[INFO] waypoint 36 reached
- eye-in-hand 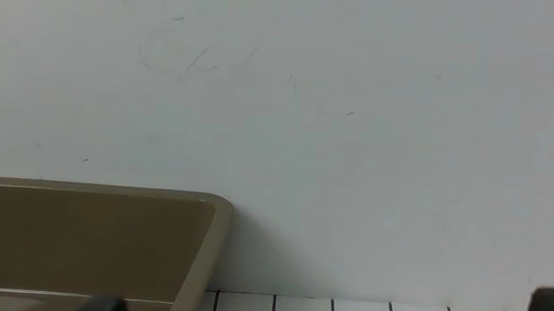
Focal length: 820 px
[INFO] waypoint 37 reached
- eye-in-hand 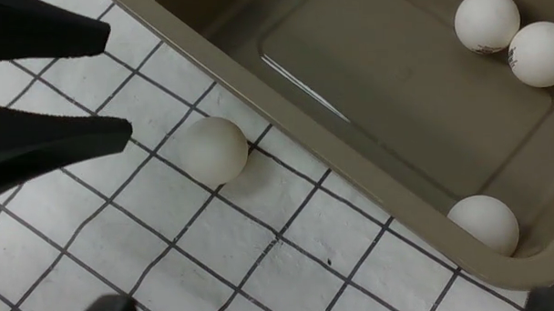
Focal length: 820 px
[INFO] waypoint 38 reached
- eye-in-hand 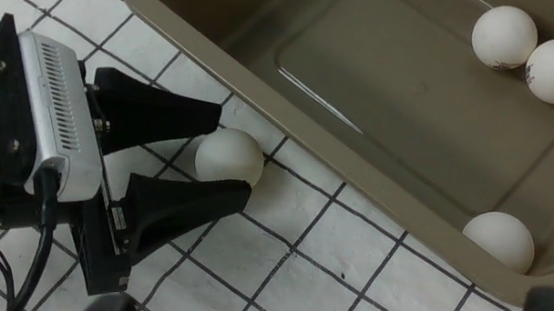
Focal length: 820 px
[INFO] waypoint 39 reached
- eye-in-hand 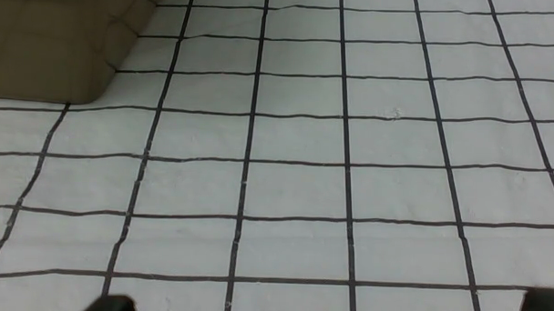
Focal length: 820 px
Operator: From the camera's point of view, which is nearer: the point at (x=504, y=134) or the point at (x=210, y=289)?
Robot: the point at (x=210, y=289)
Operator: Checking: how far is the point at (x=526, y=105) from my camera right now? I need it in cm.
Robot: 42.9 cm
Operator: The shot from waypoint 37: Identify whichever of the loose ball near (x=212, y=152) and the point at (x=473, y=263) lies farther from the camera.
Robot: the loose ball near (x=212, y=152)
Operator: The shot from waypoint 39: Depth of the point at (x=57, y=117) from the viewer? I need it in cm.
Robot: 41.9 cm
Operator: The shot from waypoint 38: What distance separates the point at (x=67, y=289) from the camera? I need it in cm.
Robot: 47.1 cm
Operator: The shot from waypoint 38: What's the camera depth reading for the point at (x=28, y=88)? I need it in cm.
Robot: 36.5 cm
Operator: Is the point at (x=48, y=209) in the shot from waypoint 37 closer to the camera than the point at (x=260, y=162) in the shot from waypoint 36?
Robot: yes
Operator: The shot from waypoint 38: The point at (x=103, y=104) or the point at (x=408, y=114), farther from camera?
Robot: the point at (x=408, y=114)
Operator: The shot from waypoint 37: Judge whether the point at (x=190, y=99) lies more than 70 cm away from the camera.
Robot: no
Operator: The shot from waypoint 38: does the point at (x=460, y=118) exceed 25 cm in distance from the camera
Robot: yes
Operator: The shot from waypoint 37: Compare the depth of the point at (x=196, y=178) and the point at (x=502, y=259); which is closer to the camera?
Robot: the point at (x=502, y=259)
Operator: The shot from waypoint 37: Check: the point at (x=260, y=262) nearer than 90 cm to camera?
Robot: yes
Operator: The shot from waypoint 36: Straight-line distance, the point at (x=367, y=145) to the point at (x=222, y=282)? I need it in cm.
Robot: 17.4 cm
